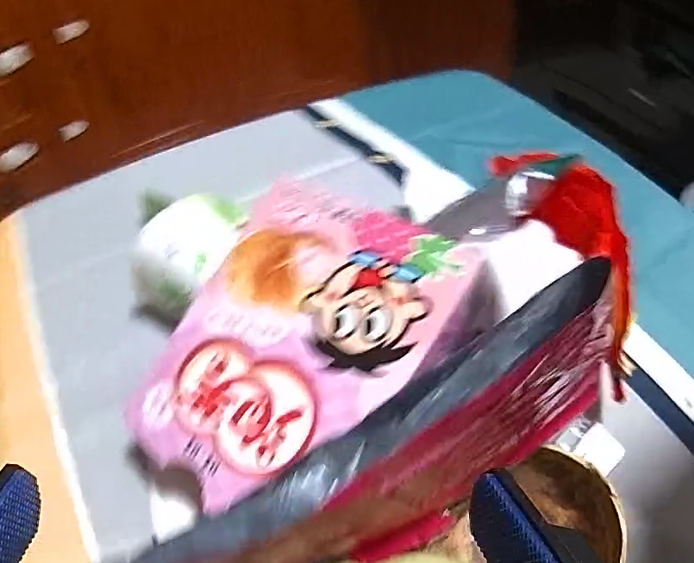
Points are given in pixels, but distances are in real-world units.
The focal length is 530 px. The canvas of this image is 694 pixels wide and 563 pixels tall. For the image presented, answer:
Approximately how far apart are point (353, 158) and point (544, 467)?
0.33 metres

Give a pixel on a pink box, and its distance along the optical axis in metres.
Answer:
(301, 345), 0.219 metres

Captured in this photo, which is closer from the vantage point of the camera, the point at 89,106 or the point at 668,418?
the point at 668,418

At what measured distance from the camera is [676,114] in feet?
2.28

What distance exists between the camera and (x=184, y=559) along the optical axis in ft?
0.42

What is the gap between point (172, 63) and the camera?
112.1cm

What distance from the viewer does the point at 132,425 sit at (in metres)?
0.23

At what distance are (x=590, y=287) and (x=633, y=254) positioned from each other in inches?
11.71

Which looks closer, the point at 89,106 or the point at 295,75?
the point at 89,106

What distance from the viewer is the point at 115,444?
0.27 meters

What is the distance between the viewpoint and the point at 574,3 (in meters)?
0.76

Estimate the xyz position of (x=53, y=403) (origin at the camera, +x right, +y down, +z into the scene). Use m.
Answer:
(-0.185, 0.077, 0.295)

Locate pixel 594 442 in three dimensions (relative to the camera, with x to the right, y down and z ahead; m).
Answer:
(0.117, 0.070, 0.219)

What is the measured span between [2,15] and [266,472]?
1.10 meters

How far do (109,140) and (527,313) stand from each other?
1225 mm

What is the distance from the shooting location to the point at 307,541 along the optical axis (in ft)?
0.48

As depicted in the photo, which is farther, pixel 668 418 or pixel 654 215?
pixel 654 215

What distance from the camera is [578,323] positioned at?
0.424 ft

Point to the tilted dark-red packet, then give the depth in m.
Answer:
[396, 448], 0.127 m
